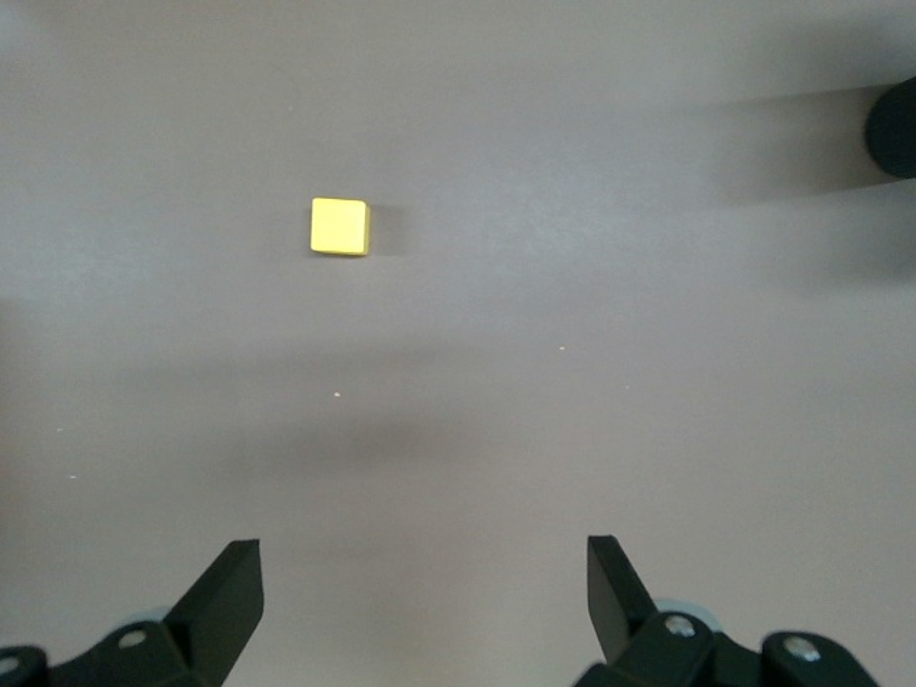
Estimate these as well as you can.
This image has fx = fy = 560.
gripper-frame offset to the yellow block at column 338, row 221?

It's 0.103 metres left, 0.135 metres up and 0.382 metres forward in the gripper's frame.

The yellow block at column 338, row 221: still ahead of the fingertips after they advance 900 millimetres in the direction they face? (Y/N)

N

